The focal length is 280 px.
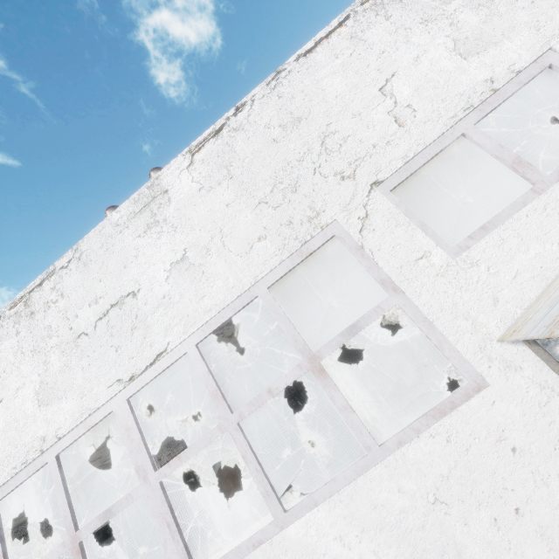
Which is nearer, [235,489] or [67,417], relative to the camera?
[67,417]

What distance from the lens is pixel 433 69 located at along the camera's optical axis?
3.85 m

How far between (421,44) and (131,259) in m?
5.43

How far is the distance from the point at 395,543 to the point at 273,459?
7.50 meters

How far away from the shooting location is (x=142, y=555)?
10.8 meters

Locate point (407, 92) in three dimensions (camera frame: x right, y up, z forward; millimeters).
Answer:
(1775, 2599, 3877)

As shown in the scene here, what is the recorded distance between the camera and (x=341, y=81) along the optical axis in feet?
13.9

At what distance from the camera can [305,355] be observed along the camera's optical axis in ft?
11.3

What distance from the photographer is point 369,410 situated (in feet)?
62.8

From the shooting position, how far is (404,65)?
3.99 metres

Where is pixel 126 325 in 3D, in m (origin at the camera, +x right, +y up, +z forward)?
(-2.35, -0.70, 4.29)

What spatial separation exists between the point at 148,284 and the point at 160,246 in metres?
0.62

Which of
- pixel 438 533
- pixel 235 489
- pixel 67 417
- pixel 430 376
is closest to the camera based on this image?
pixel 438 533

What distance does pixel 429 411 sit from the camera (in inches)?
116

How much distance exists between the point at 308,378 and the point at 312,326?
4.49 m

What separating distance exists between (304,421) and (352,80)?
12.9 metres

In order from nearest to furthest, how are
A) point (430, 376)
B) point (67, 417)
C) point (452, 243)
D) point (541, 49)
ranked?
point (541, 49) < point (67, 417) < point (452, 243) < point (430, 376)

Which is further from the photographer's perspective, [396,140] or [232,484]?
[232,484]

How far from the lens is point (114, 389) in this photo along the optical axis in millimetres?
4070

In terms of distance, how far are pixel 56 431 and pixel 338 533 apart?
4172 mm

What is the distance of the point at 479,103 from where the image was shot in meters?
3.55

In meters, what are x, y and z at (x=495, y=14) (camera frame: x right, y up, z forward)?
(2.92, 3.58, 3.78)

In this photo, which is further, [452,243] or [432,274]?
[452,243]
